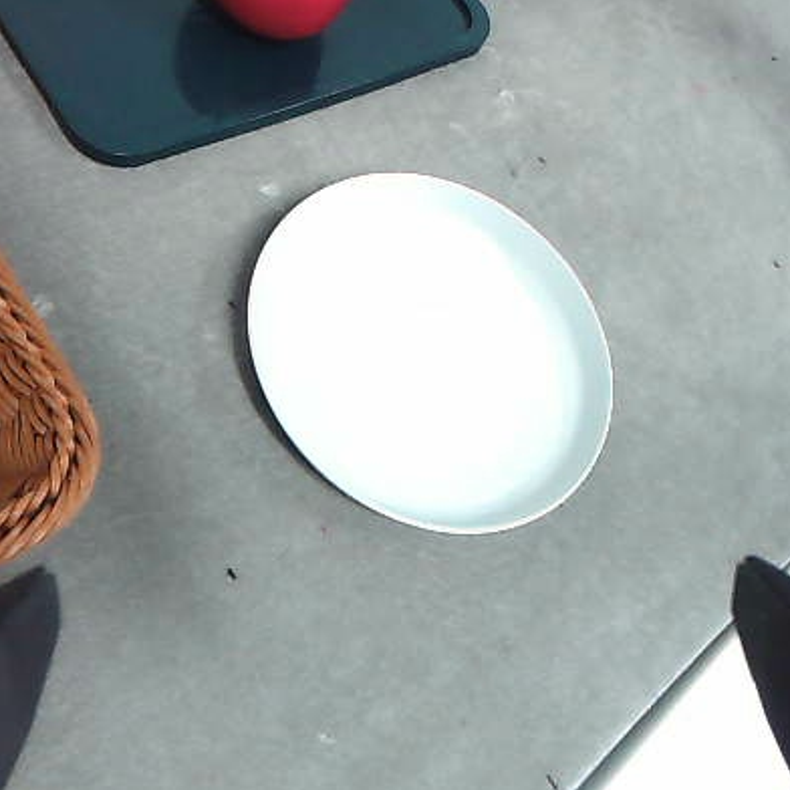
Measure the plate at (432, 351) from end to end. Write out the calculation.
Actual size ≈ 18.8 cm
Edges: (290, 213), (570, 492)
Apparent size = √((570 - 290)² + (492 - 213)²) = 395 px
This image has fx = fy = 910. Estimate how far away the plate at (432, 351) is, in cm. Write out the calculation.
Depth = focal length × actual size / apparent size = 910 × 18.8 / 395 = 43.3 cm
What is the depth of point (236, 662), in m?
0.357
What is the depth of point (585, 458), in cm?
44.2
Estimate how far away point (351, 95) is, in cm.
50.1
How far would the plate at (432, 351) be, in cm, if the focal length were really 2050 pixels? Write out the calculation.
Depth = focal length × actual size / apparent size = 2050 × 18.8 / 395 = 97.6 cm
